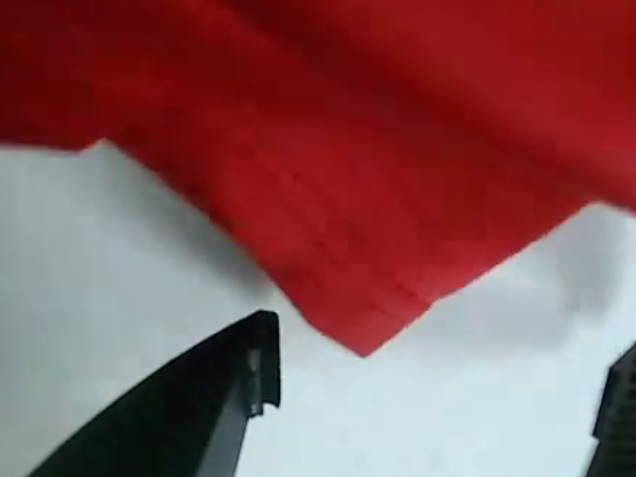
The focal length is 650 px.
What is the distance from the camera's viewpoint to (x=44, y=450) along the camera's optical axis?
158 millimetres

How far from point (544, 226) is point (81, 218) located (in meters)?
0.085

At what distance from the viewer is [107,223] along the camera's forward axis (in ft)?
0.399

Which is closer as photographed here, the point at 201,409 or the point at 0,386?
the point at 201,409

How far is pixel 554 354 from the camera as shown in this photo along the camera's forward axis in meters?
0.130

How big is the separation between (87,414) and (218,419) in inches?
2.49

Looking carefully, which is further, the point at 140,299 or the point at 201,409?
the point at 140,299

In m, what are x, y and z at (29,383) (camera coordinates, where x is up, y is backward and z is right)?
(-0.033, -0.146, -0.065)

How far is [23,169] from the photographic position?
0.117 m

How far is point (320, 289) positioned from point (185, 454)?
0.045 meters

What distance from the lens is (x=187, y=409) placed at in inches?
4.01

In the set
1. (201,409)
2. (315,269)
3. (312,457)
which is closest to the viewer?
(201,409)

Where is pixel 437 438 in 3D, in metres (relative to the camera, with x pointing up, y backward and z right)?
(-0.044, -0.145, 0.026)

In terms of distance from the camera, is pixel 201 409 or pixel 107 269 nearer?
pixel 201 409

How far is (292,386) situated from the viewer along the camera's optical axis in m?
0.141

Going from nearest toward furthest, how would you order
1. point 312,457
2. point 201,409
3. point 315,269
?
point 201,409
point 315,269
point 312,457

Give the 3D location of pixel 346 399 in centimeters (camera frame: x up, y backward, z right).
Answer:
(-3.5, -14.1, 0.6)

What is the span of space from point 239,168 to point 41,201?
37mm

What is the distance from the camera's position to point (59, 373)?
0.143 m

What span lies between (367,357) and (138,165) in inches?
2.34

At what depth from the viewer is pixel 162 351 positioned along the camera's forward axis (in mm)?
138

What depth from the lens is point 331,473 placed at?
15.4 centimetres
